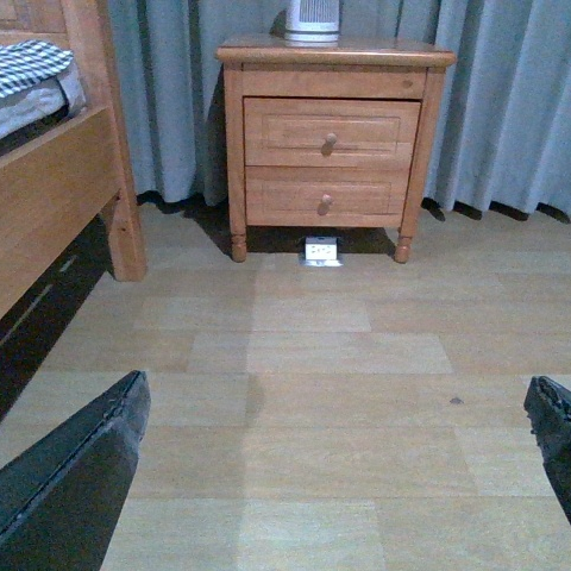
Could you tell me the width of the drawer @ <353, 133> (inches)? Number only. 5.5
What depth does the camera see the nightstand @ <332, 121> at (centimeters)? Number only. 103.1
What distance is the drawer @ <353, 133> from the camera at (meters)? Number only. 1.047
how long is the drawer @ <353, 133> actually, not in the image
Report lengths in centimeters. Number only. 37.4
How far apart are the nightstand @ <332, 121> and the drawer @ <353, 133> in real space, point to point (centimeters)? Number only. 5.5
